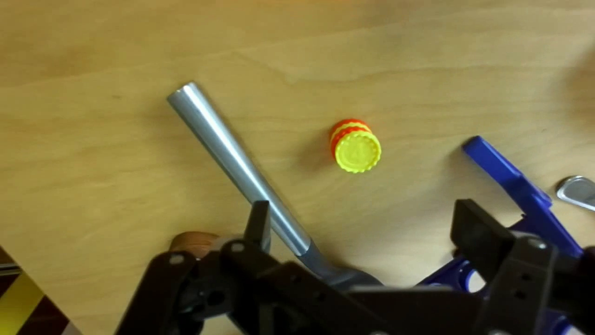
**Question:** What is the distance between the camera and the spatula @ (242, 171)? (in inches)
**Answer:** The spatula @ (242, 171) sits 10 inches from the camera.

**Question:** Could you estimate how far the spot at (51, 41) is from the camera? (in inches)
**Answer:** The camera sees the spot at (51, 41) at a depth of 9 inches.

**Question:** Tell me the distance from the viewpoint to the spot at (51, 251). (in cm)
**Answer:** From the viewpoint of this photo, the spot at (51, 251) is 32 centimetres away.

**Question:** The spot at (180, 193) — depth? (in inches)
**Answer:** The spot at (180, 193) appears at a camera distance of 11 inches.

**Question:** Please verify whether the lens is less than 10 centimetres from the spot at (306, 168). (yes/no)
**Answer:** No.

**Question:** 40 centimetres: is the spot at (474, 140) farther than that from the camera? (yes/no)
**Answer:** No.

